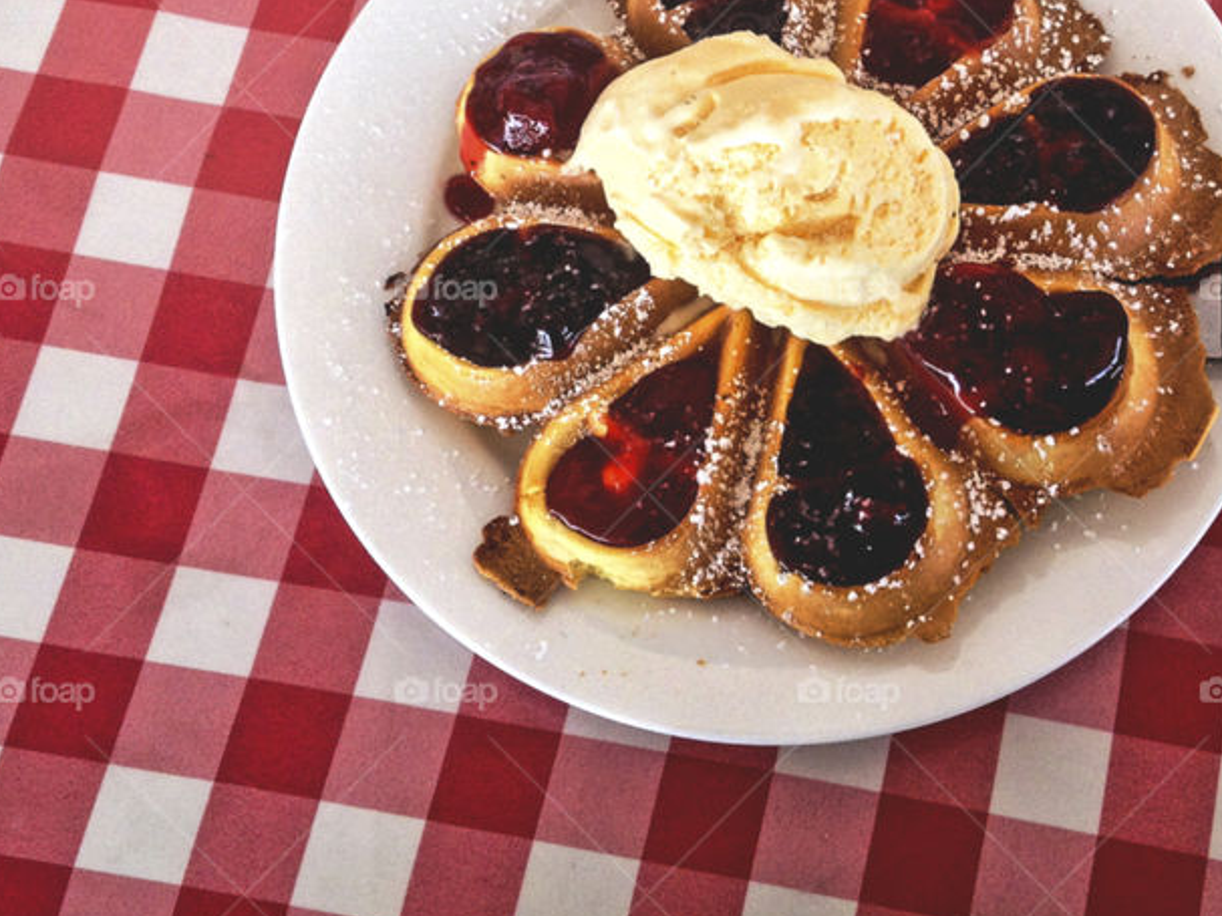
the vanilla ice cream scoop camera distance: 64 centimetres
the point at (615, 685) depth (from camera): 64 centimetres
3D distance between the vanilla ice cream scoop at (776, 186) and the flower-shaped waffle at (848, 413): 6 centimetres
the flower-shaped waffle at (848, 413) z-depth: 64 centimetres
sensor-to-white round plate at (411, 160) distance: 69 centimetres
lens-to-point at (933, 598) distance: 63 centimetres
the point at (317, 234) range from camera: 67 centimetres
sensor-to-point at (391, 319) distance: 67 centimetres
